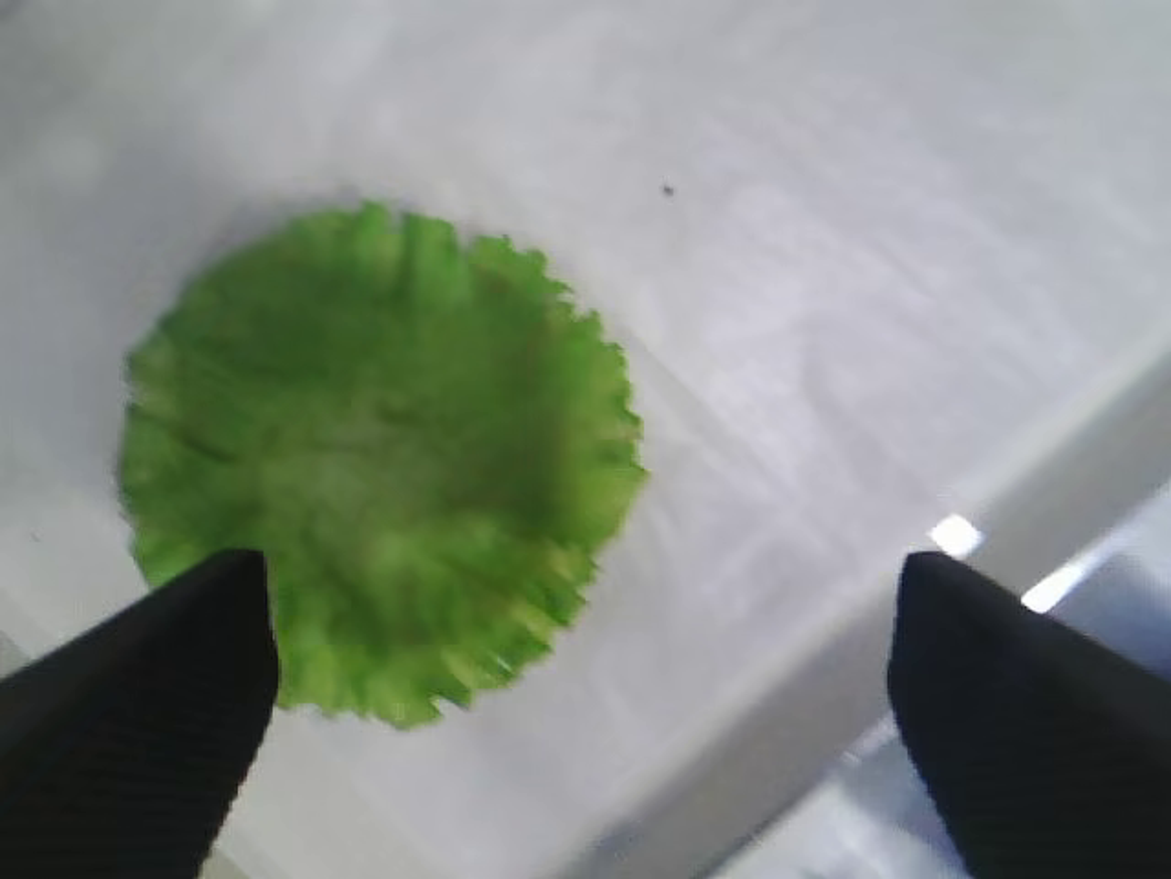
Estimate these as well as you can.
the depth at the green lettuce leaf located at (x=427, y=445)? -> 7.9 in.
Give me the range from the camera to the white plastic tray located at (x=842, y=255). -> 8.3 in.
